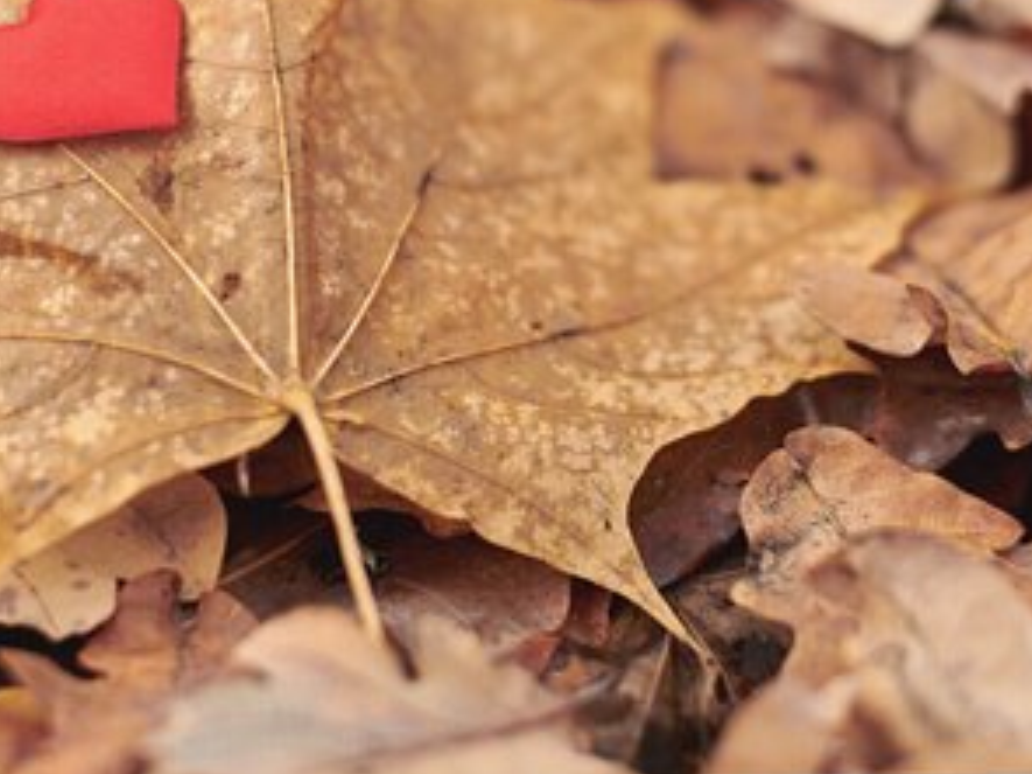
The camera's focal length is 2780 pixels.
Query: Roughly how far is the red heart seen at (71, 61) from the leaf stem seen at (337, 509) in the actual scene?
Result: 0.066 meters.
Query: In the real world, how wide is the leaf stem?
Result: 0.002 meters.
